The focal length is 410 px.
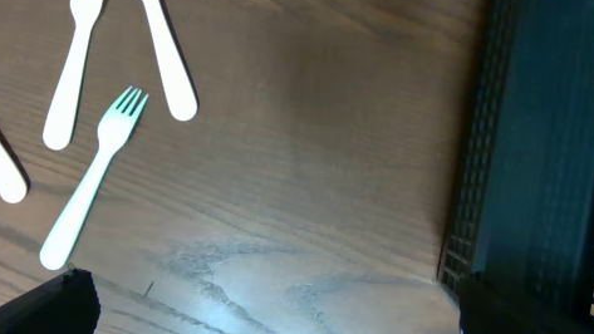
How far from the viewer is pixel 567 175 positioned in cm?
32.2

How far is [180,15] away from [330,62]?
130 mm

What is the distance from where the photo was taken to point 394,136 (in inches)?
12.82

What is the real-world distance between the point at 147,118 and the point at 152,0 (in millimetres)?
98

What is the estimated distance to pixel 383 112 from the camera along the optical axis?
0.33m

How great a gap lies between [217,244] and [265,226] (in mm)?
40

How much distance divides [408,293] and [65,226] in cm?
27.5

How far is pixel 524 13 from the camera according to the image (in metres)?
0.26

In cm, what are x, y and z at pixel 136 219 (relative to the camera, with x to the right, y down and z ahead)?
(-12.9, 4.2, 32.1)

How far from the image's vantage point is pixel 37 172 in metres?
0.32

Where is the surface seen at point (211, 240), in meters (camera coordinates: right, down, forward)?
(-0.068, 0.058, 0.321)

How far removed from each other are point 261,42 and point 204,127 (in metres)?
0.08

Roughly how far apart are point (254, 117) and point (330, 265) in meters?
0.13

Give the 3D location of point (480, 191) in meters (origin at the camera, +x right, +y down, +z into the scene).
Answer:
(0.117, 0.015, 0.270)

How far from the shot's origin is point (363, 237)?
0.32 metres

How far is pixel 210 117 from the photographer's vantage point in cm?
32.4

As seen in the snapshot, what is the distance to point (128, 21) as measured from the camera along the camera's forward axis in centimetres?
32.5

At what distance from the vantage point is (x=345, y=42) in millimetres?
327
